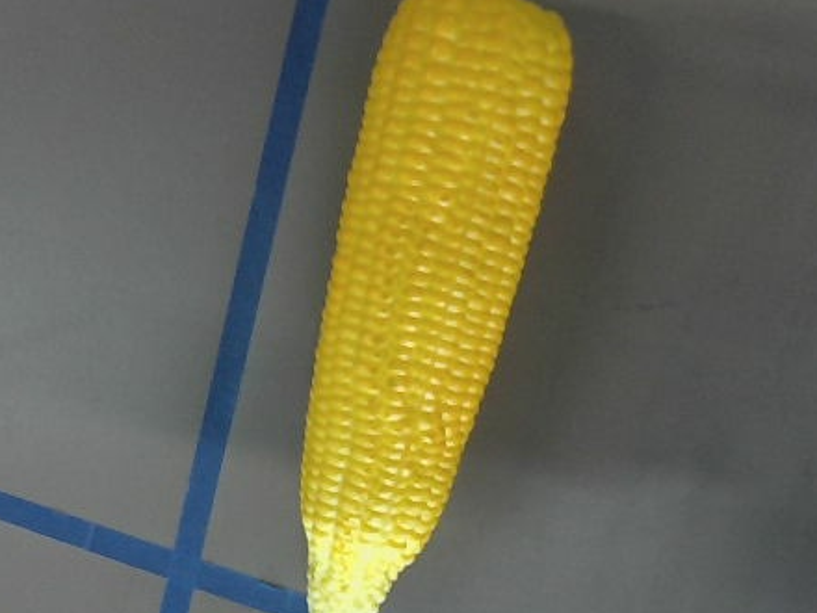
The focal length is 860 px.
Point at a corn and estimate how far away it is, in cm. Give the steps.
Location: (468, 91)
Edges: (327, 293), (502, 337)
Apparent size = √((502 − 327)² + (337 − 293)²) = 180 px
Physical size ≈ 4.8 cm
Distance = focal length × physical size ÷ apparent size = 860 × 4.8 ÷ 180 = 22.9 cm
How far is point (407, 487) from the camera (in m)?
0.226
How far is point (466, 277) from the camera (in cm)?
21.6
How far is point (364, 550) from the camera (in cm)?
23.1
